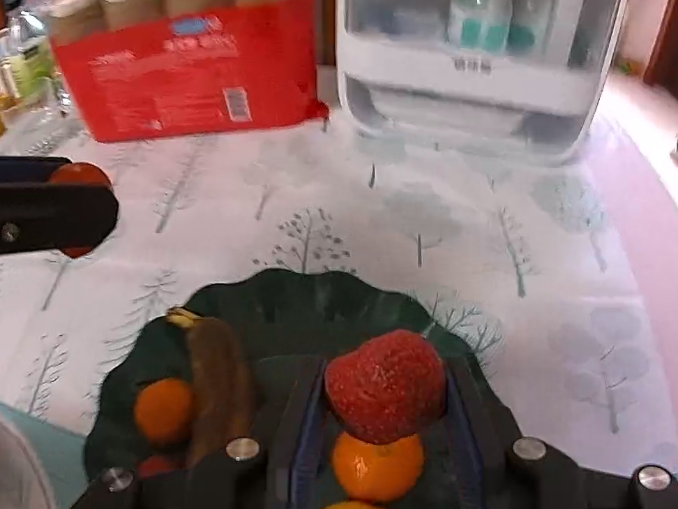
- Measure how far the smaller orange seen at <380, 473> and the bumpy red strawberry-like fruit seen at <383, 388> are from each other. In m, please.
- 0.111 metres
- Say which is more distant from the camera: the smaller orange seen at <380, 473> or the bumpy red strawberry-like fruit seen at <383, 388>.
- The smaller orange
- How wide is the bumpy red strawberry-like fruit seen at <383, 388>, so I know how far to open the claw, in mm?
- 30 millimetres
